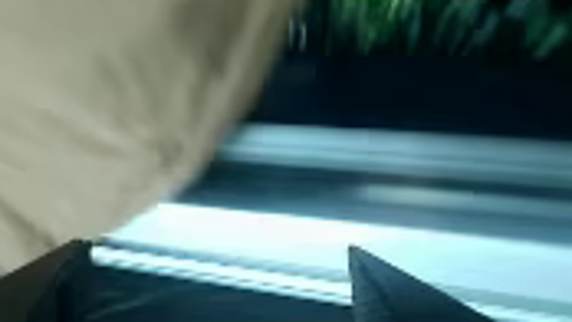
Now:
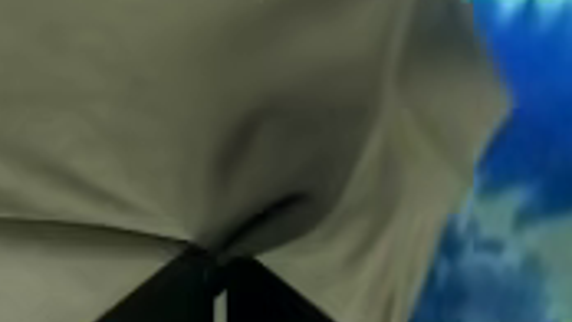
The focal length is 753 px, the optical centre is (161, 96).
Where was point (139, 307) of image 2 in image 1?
on the gripper
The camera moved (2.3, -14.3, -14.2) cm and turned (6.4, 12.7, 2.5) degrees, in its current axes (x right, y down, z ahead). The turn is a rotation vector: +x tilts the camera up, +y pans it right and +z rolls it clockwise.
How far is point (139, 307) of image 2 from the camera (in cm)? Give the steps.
In image 1: it moves with the camera, so can't triangulate
Depth ≈ 12.4 cm
